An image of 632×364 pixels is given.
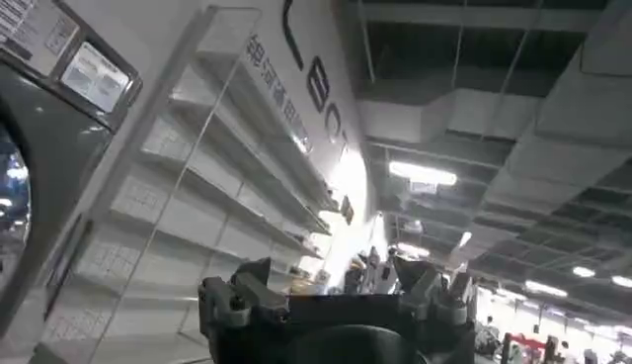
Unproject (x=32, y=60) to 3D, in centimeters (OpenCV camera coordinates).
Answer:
(-45.2, -20.0, 50.9)

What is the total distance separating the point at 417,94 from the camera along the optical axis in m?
4.61

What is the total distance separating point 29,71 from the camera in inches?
20.07

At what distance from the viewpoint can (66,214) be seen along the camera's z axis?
0.62 m

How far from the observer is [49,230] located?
0.61 m

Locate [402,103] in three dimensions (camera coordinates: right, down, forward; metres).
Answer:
(1.172, -1.205, 4.643)

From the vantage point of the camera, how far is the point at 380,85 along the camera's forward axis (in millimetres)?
4914

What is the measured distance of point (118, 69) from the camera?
0.64 metres

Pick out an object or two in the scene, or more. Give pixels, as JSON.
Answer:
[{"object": "white shelf wall", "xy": [185, 190]}]

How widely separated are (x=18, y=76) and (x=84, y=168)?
19.1cm

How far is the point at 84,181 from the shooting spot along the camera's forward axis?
2.128 ft

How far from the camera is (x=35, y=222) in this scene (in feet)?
1.91
